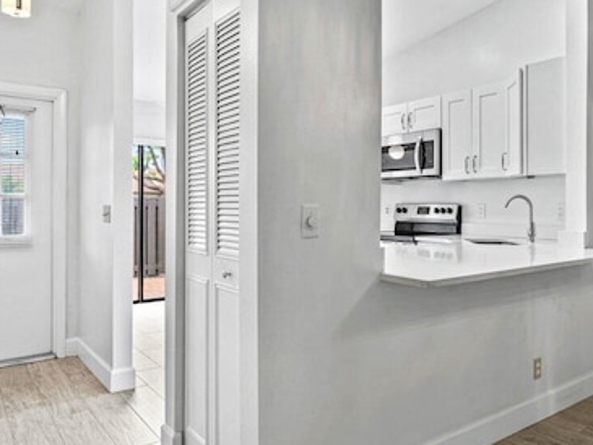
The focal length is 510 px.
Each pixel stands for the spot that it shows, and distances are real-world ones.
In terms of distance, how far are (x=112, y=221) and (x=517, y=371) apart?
248cm

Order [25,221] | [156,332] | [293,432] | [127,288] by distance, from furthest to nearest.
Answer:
[156,332] → [25,221] → [127,288] → [293,432]

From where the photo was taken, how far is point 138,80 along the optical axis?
19.3ft

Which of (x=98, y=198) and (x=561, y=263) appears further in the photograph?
(x=98, y=198)

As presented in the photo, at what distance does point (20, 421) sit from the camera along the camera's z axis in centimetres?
275

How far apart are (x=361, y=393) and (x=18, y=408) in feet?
6.95

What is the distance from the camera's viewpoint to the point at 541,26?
3833 millimetres

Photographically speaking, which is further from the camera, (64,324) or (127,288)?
(64,324)

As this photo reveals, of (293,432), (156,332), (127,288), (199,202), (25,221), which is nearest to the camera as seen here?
(293,432)

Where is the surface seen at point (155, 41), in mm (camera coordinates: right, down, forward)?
(-1284, -1651, 4621)

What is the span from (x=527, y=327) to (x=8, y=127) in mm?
3716

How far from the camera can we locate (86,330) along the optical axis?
12.3 ft

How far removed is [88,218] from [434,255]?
2.47m

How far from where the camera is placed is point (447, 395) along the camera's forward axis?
220 centimetres

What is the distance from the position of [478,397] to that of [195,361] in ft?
4.21

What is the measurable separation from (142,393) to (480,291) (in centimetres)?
211

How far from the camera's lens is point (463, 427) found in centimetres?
228

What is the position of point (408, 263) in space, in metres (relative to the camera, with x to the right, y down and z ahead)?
(0.47, 0.17, 2.15)

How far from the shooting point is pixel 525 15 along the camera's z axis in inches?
155

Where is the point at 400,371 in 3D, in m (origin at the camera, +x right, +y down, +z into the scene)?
(0.41, 0.58, 2.01)

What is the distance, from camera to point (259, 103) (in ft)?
5.41

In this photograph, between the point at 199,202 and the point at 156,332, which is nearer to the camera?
the point at 199,202

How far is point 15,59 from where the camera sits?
3.70 meters
